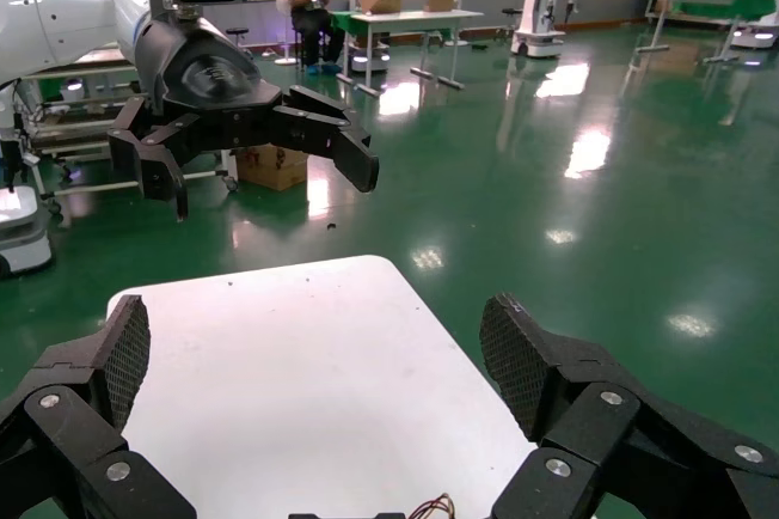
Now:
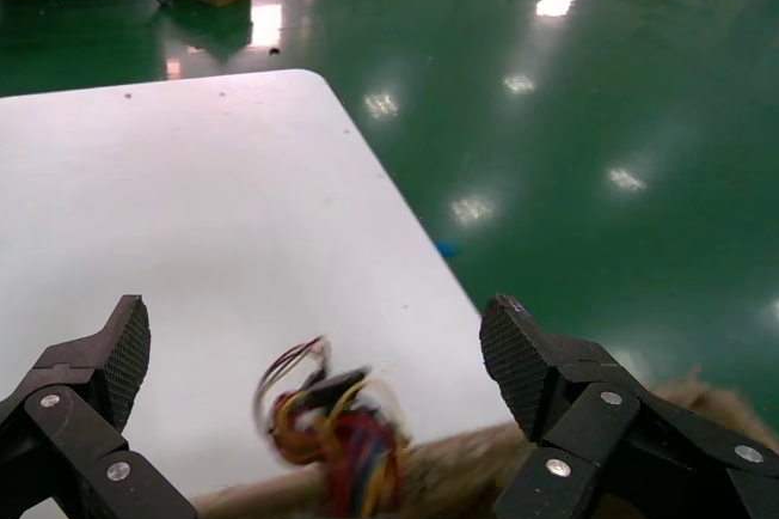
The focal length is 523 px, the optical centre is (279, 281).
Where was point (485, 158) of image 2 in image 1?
[539, 314]
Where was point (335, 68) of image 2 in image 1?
[385, 236]
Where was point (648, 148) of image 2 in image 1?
[701, 298]
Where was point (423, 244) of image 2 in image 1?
[499, 408]
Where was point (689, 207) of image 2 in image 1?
[760, 355]
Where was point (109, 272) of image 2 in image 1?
[230, 437]
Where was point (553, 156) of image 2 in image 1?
[606, 309]
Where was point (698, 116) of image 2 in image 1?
[746, 265]
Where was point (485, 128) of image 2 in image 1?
[534, 285]
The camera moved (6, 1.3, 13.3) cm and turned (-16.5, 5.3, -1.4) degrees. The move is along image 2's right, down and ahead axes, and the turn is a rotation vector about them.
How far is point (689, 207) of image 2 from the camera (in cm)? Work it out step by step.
Match in image 1: (760, 355)
Lens distortion: small
With the camera's turn undone = (760, 355) rotated by (16.5, -5.3, 1.4) degrees = (677, 214)
Shift in x = 677 - 689 = -12 px
Pixels from centre = 677 - 279 = 398 px
Depth = (focal length * move right - pixels from centre * move ahead) / shift = (523 * 6 - 398 * 13.3) / (-12) = (3138 - 5293.4) / (-12) = -2155.4 / (-12) = 179.6 cm
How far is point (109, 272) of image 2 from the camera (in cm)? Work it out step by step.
Match in image 1: (230, 437)
Lens distortion: small
With the camera's turn undone = (230, 437) rotated by (16.5, -5.3, 1.4) degrees = (182, 281)
Shift in x = 182 - 109 = 73 px
Pixels from centre = 182 - 279 = -97 px
Depth = (focal length * move right - pixels from centre * move ahead) / shift = (523 * 6 - (-97) * 13.3) / 73 = (3138 - (-1290.1)) / 73 = 4428.1 / 73 = 60.7 cm
